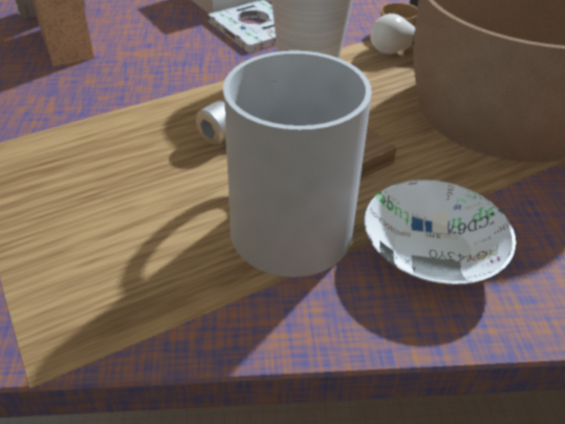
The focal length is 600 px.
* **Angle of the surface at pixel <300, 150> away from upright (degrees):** 0°
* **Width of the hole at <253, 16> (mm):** 35 mm
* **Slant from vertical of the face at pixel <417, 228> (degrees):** 89°
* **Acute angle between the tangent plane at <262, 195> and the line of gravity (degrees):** 0°
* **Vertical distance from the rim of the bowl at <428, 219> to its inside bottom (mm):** 19 mm
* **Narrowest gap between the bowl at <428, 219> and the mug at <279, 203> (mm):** 7 mm
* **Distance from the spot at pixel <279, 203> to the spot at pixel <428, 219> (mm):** 126 mm
